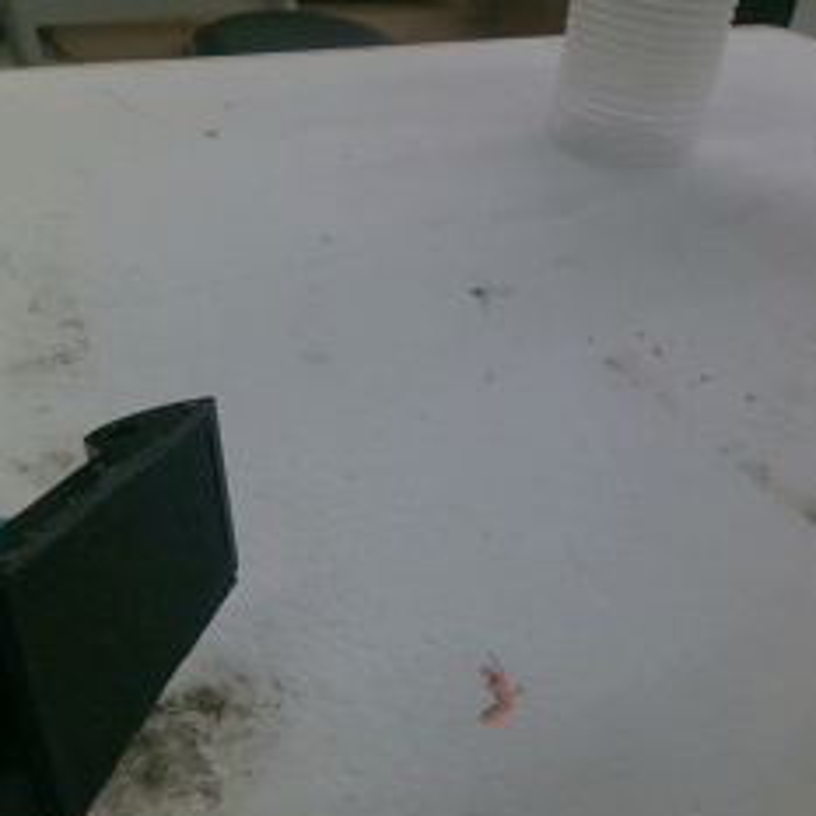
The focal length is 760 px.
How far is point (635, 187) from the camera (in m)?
0.33
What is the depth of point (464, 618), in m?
0.15
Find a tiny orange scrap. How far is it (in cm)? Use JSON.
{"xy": [495, 691], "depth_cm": 13.8}
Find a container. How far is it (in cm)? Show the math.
Position in the image: (642, 82)
Opposite edges: (558, 84), (712, 84)
Size in pixels = 712 - 558 = 154 px
Actual size ≈ 6.8 cm
Distance from the camera = focal length * actual size / size in pixels = 760 * 6.8 / 154 = 33.6 cm
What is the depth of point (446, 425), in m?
0.19
